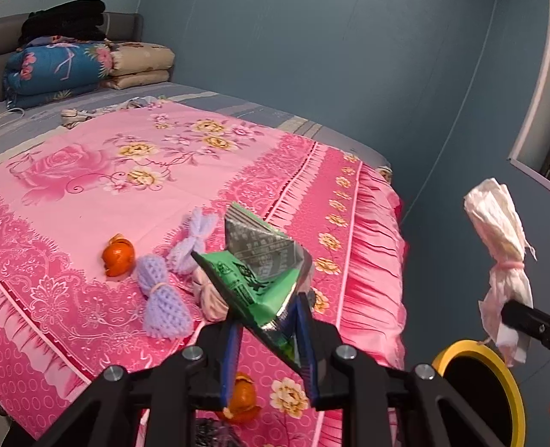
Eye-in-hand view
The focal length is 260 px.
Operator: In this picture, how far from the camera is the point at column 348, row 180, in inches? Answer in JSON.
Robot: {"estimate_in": 33.4}
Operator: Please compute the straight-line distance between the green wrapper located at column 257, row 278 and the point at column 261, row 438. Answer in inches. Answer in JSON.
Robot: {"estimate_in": 8.8}
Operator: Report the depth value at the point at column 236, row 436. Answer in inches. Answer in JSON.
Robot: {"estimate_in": 7.1}
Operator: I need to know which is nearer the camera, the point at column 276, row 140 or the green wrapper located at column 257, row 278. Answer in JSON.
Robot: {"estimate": "green wrapper located at column 257, row 278"}
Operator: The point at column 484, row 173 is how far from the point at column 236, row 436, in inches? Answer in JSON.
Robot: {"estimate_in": 48.1}
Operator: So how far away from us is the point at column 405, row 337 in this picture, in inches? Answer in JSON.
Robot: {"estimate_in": 37.6}
